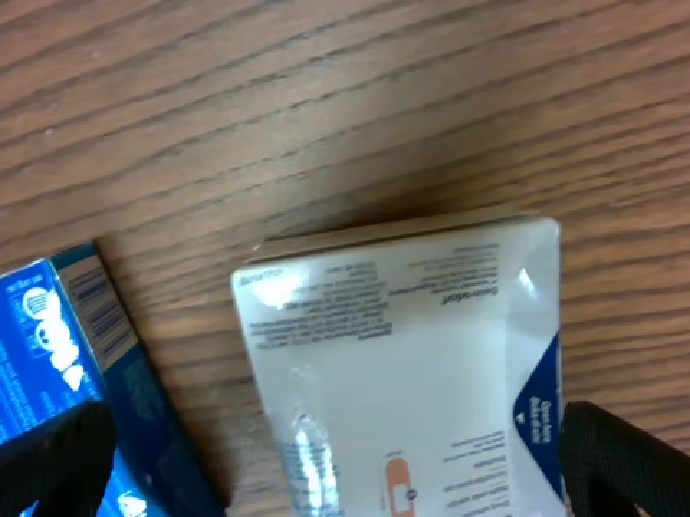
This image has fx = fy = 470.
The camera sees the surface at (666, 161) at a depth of 14.6 cm.
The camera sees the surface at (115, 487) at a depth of 13.5 cm.
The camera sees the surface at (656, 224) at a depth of 14.9 cm.
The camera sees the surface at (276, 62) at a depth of 13.9 cm.
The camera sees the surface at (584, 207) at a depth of 14.8 cm.
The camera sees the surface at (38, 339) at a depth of 12.8 cm.
